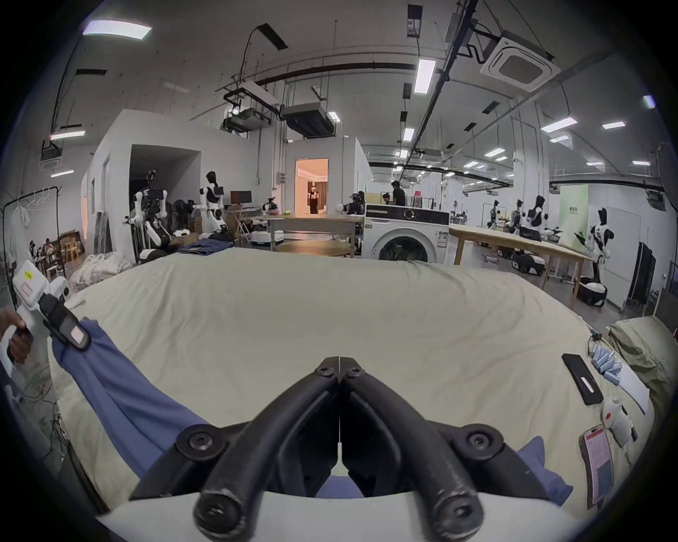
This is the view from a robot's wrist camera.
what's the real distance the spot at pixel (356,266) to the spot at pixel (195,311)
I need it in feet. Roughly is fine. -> Approximately 2 feet.
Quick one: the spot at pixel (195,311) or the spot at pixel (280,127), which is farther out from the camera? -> The spot at pixel (280,127).
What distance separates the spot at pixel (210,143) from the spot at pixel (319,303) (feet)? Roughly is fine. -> Approximately 19 feet.
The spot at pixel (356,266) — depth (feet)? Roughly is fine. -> Approximately 3 feet.
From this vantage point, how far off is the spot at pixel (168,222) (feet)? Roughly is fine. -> Approximately 11 feet.
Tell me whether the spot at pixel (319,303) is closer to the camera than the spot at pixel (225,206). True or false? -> True.
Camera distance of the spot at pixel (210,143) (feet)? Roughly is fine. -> Approximately 12 feet.
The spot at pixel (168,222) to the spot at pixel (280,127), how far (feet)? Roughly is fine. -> Approximately 14 feet.
